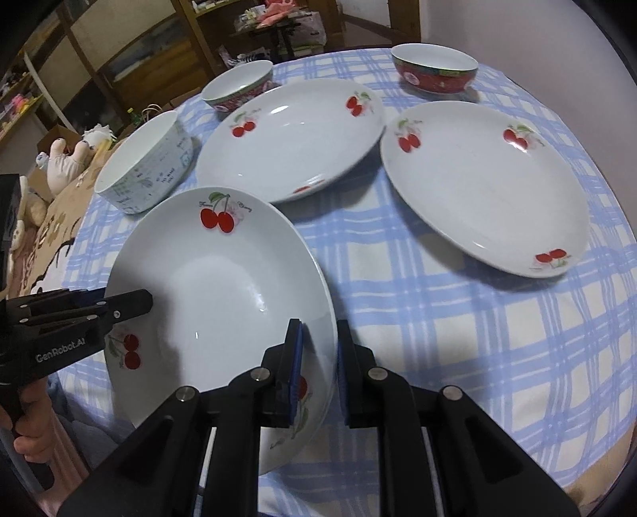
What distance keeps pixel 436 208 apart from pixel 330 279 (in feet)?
0.303

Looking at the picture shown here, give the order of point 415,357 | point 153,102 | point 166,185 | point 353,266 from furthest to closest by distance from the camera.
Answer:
point 153,102 > point 166,185 > point 353,266 > point 415,357

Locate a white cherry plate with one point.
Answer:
[215,286]

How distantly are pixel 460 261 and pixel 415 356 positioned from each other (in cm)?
6.7

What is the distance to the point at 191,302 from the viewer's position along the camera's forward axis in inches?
6.30

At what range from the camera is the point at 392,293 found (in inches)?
5.79

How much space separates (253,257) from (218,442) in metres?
0.119

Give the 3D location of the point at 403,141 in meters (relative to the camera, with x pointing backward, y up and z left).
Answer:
(-0.178, 0.102, -0.072)

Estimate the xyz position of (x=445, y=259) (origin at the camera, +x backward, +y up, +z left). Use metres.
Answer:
(-0.146, 0.003, -0.084)

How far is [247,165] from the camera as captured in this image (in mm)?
222

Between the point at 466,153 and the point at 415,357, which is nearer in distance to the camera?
the point at 415,357

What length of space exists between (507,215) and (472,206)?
1.22 inches

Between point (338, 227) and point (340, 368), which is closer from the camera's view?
point (340, 368)

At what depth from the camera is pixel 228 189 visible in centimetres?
13.9

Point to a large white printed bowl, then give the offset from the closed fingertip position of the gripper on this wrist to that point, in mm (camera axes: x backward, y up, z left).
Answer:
(147,167), offset (-72, 139, 183)

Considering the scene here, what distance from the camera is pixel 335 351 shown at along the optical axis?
9.9 cm

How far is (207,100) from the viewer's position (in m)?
0.252

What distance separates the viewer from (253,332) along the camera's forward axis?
0.466ft

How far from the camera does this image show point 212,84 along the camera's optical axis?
28.2 cm
